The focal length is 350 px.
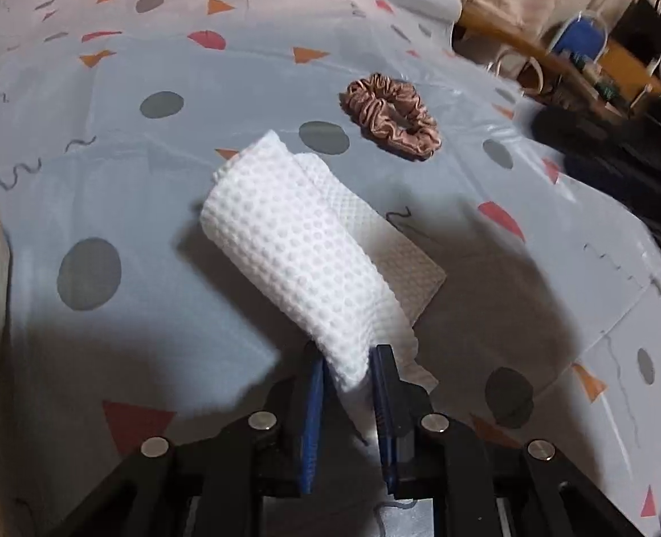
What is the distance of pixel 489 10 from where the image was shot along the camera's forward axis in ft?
2.416

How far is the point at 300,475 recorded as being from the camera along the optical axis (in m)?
0.064

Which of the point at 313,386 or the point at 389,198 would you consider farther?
the point at 389,198

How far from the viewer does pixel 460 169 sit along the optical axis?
8.82 inches

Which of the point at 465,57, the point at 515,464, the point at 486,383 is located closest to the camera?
the point at 515,464

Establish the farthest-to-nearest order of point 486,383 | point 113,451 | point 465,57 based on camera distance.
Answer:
point 465,57 > point 486,383 > point 113,451

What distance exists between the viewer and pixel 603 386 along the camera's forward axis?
0.521ft

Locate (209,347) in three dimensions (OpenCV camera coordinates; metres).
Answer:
(-0.043, 0.028, 0.119)

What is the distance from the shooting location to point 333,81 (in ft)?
0.767

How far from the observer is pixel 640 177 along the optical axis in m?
0.080

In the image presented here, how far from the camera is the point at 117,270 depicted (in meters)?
0.122

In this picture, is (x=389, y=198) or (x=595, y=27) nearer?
(x=389, y=198)

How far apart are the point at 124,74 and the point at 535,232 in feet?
1.003

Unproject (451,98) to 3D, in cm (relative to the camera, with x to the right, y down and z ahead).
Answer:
(10.9, -15.4, 27.8)

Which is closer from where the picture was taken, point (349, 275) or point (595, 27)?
point (349, 275)

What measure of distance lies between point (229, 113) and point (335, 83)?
9.1cm

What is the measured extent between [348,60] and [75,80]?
0.213 metres

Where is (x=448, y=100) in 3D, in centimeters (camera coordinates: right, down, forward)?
(10.4, -14.9, 27.3)

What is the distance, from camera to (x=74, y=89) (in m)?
0.163

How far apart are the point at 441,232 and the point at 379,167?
2.08 inches

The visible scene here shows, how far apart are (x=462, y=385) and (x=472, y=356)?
0.052ft

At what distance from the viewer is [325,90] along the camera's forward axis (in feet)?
0.738

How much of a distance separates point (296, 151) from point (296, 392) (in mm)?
137
